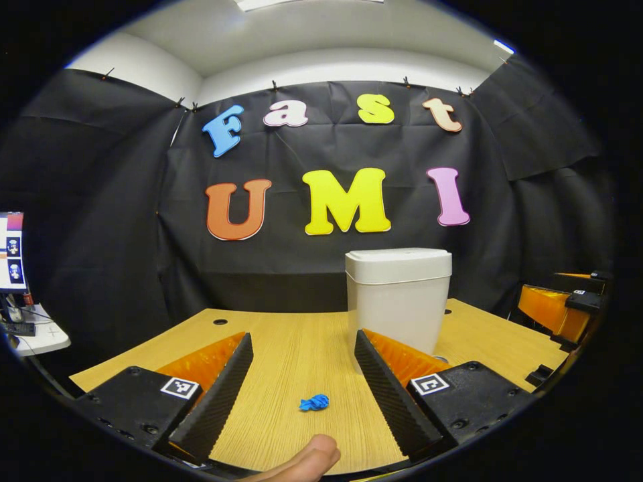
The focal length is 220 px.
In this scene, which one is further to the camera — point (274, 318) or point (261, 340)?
point (274, 318)

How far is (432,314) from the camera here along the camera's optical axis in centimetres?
33.2

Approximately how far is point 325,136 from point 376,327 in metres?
0.865

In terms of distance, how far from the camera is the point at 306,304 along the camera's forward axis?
794 mm

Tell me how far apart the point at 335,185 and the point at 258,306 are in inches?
25.13

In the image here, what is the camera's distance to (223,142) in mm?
843

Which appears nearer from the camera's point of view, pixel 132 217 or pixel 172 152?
pixel 132 217

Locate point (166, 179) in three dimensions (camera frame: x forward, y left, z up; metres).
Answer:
(0.778, 0.722, 0.338)

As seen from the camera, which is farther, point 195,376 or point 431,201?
point 431,201

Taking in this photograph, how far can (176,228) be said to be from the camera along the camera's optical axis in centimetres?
77.7

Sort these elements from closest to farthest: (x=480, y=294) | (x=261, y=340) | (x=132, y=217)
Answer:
(x=261, y=340) < (x=132, y=217) < (x=480, y=294)

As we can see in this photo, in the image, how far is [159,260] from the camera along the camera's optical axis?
0.748m

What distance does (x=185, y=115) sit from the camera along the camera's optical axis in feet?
2.704

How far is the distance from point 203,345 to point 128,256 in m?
0.533

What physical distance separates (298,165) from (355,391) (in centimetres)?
87.3

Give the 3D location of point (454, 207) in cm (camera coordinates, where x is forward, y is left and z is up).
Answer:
(78.1, -57.1, 16.7)

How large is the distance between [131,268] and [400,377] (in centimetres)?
95.8

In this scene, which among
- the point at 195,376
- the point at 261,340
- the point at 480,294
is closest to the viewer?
the point at 195,376

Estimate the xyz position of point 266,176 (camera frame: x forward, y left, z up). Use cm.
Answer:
(83.8, 22.7, 30.9)

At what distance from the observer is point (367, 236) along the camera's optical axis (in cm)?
82.2

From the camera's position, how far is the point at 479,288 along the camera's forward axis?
74.4 cm

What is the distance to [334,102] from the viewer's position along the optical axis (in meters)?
0.853

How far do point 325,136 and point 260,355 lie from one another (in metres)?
0.960
